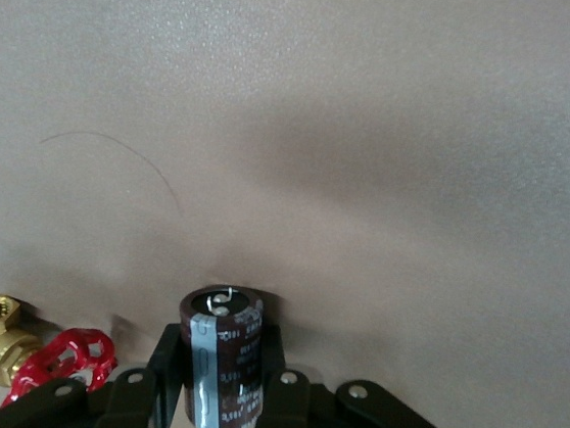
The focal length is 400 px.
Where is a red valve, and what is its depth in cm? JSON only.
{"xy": [44, 366], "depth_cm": 14.3}
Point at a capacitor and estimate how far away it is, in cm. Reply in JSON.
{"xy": [221, 315], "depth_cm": 13.4}
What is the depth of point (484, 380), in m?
0.143
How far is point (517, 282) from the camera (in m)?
0.131
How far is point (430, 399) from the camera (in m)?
0.151
